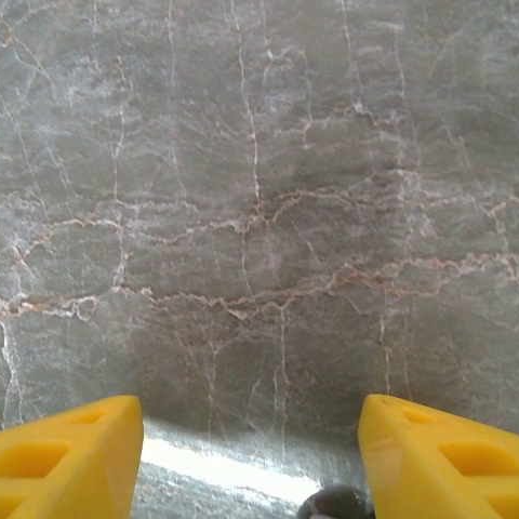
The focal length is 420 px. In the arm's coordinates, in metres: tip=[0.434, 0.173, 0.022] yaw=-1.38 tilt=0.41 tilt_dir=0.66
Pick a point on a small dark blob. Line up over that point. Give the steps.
Small dark blob: pixel (332, 504)
Going straight down, the gripper lands at: (255, 407)
Gap right in the picture ≈ 0.018 m
Gap up in the picture ≈ -0.022 m
Picture right, in the arm's axes = (cos(yaw), sin(yaw)) = (cos(-1.38), sin(-1.38)) = (0.190, -0.982)
Picture up, in the arm's axes = (-sin(yaw), cos(yaw)) = (0.982, 0.190)
Move = gap right × picture right + gap up × picture up = 0.018 × (0.190, -0.982) + (-0.022) × (0.982, 0.190) = (-0.018, -0.022) m
Goal = tip + move = (0.434, 0.173) + (-0.018, -0.022) = (0.416, 0.151) m
Distance to move = √((-0.018)² + (-0.022)²) = 0.028 m
Lined up before moving (within 0.02 m)? 0.028 ≥ 0.02, so no
